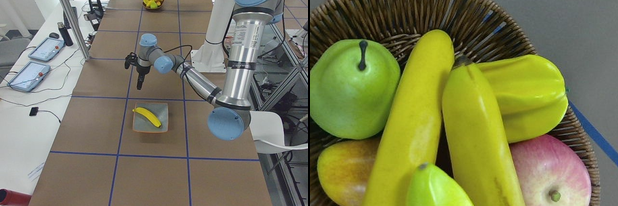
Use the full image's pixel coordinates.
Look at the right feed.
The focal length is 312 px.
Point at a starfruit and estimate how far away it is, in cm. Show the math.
Pixel: (529, 92)
Edge pixels: (513, 58), (546, 133)
Size in pixels = sqrt((546 - 513)**2 + (133 - 58)**2) = 82 px
Real size ~ 5.9 cm
Depth = focal length * real size / size in pixels = 312 * 5.9 / 82 = 22.4 cm
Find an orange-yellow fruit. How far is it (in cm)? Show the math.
Pixel: (343, 170)
Edge pixels: (333, 202), (352, 141)
Size in pixels = sqrt((352 - 333)**2 + (202 - 141)**2) = 64 px
Real size ~ 4.2 cm
Depth = focal length * real size / size in pixels = 312 * 4.2 / 64 = 20.5 cm
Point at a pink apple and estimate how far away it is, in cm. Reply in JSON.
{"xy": [554, 180], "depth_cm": 21.9}
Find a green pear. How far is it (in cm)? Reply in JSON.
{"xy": [350, 88], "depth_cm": 20.0}
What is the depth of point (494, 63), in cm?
22.2
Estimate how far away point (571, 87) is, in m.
0.32
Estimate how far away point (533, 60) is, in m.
0.22
